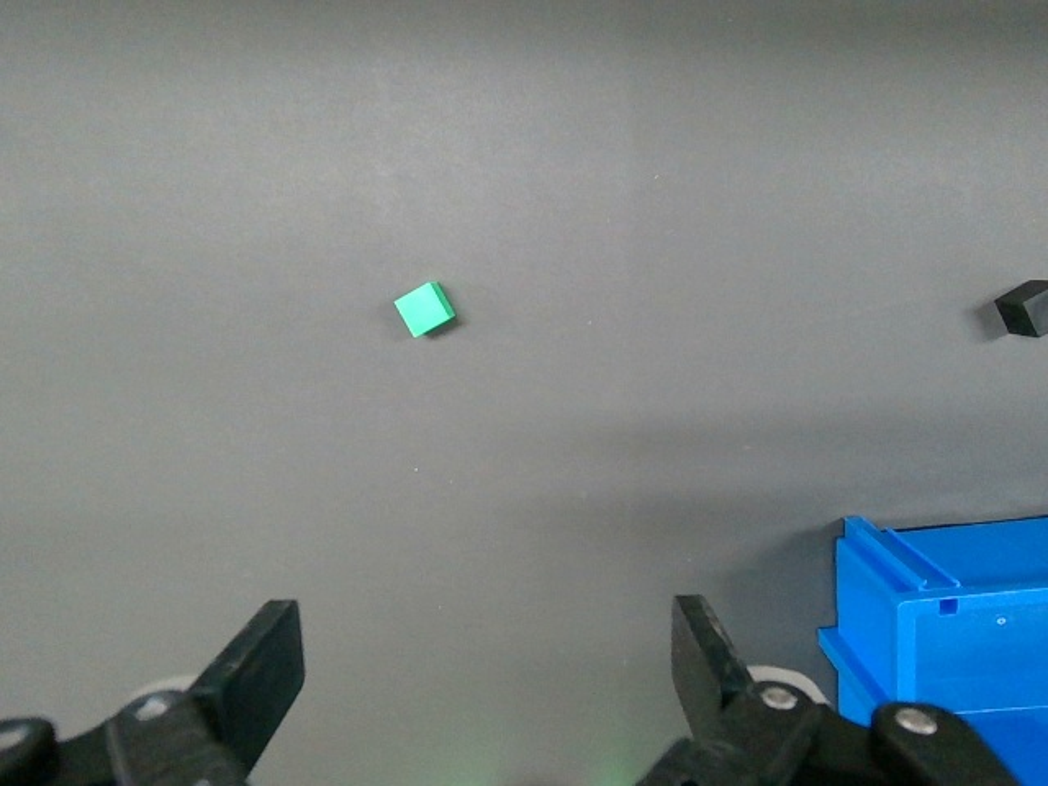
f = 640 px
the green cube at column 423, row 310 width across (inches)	1.7
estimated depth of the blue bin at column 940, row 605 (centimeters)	46.6
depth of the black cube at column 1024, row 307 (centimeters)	52.7
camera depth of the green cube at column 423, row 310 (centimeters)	54.5
